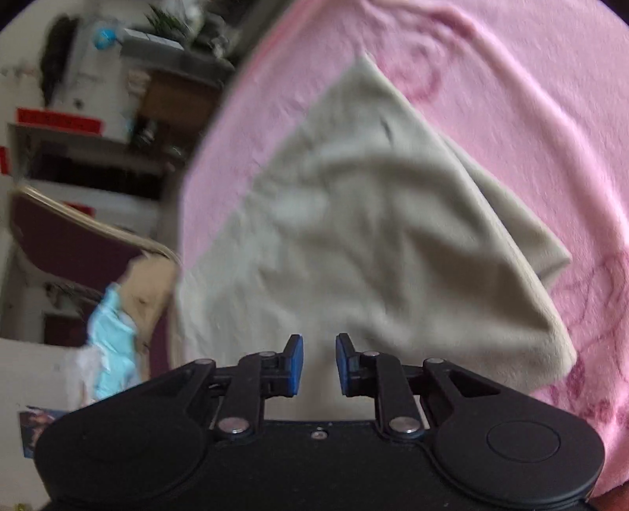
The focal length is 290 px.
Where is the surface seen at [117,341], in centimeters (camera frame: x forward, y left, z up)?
(44.4, 38.4, -13.2)

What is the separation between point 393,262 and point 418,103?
0.105 meters

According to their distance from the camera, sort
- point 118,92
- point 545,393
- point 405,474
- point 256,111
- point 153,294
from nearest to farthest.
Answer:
point 405,474
point 545,393
point 256,111
point 153,294
point 118,92

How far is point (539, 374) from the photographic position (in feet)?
0.297

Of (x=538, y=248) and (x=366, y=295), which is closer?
(x=538, y=248)

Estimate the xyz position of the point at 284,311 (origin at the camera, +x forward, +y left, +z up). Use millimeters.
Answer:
(225, 28, -31)

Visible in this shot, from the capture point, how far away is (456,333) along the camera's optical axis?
0.404ft

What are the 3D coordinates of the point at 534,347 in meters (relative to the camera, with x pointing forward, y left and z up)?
(0.093, -0.087, -0.031)

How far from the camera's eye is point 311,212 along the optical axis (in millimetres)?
216

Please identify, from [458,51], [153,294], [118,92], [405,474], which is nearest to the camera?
[405,474]

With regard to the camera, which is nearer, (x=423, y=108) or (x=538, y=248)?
(x=538, y=248)

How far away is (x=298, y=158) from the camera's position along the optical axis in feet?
0.809

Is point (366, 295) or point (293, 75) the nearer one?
point (366, 295)

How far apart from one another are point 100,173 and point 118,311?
354.4 cm

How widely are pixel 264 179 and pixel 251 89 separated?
8.43 inches

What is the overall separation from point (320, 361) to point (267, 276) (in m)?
0.095

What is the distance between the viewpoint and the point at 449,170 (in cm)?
12.9

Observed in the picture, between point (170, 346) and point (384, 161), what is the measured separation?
1.641 feet

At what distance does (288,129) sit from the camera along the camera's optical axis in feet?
0.885

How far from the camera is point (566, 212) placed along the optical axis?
91 mm

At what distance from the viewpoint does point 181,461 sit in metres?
0.041

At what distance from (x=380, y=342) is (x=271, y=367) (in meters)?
0.078

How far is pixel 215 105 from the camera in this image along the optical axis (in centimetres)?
188.3
